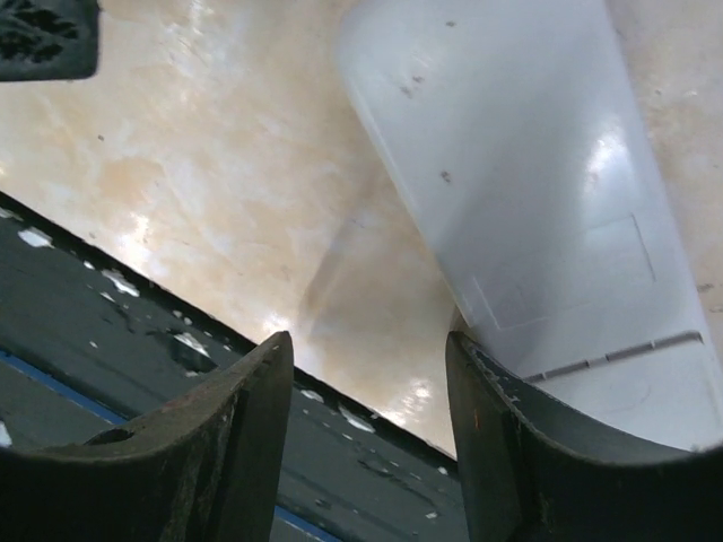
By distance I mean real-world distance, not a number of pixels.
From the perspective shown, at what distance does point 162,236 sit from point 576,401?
13.3 centimetres

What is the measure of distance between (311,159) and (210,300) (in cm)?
6.2

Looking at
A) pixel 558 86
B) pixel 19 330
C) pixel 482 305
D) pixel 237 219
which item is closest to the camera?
pixel 558 86

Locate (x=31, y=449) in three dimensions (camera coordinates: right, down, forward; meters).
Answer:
(-0.142, 0.077, 0.214)

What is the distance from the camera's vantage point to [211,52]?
128mm

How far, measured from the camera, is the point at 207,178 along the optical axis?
0.476 ft

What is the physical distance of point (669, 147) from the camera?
0.112m

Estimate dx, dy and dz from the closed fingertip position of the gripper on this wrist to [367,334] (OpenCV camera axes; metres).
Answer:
(-0.001, -0.001, 0.007)

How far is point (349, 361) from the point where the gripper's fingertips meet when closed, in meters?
0.018

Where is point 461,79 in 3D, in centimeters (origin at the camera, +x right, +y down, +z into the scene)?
(2.1, -4.0, 10.0)

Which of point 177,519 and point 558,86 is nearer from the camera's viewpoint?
point 177,519

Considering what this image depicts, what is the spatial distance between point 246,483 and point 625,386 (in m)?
0.096

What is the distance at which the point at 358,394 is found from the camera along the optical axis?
16.8 cm

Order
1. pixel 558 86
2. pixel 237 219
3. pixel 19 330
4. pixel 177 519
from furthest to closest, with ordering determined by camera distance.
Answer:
pixel 19 330
pixel 237 219
pixel 558 86
pixel 177 519

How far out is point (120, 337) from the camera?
0.180 m

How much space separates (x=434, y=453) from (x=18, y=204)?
0.166m

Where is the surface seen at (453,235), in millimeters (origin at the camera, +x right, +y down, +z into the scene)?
(22, -8, 116)

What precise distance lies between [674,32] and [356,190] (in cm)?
8.3

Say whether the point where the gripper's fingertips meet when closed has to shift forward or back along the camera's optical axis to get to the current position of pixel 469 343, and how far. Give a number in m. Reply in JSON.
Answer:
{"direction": "back", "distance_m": 0.021}

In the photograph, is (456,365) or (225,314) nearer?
(456,365)

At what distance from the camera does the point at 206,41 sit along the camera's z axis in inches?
5.02

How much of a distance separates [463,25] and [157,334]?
141 mm

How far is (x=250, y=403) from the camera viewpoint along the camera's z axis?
95 millimetres

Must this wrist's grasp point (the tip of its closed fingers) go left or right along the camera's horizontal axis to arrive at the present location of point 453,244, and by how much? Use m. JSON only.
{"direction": "right", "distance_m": 0.019}

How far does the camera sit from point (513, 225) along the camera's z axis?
0.366 feet

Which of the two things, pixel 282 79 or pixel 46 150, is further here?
pixel 46 150

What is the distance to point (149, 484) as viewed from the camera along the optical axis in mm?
55
